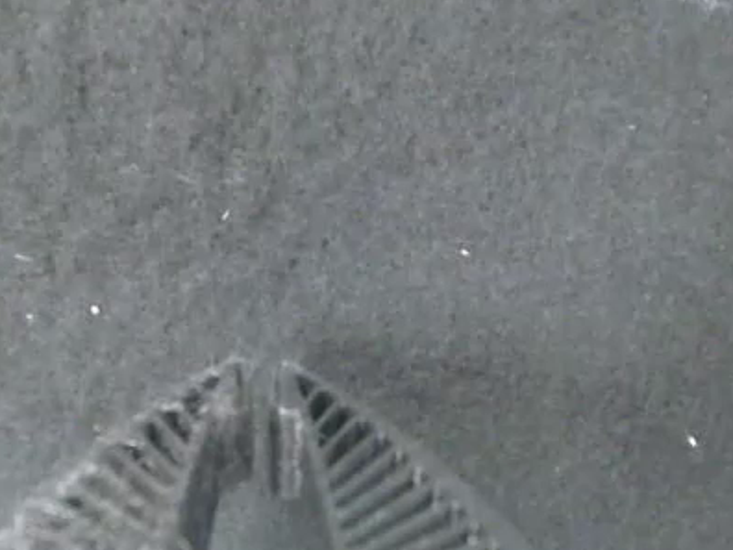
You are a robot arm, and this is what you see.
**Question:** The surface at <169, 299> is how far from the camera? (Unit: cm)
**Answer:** About 13.8 cm

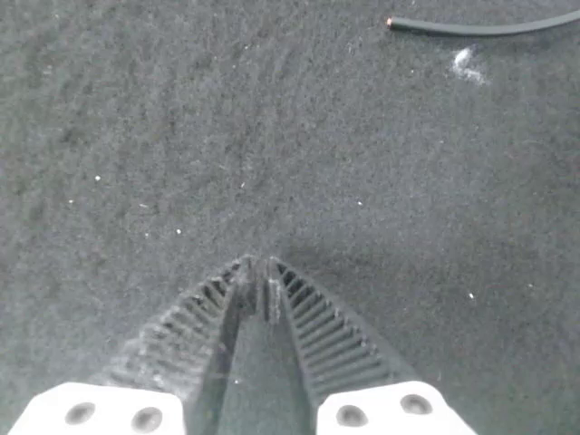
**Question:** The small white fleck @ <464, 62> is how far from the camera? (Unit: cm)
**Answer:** About 14.0 cm

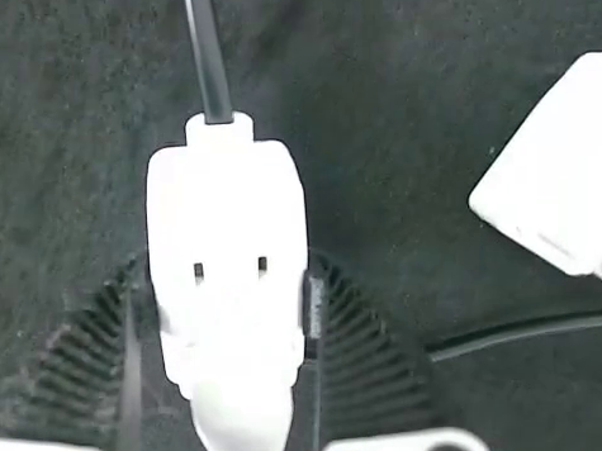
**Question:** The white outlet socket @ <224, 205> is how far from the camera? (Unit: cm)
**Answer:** About 11.3 cm

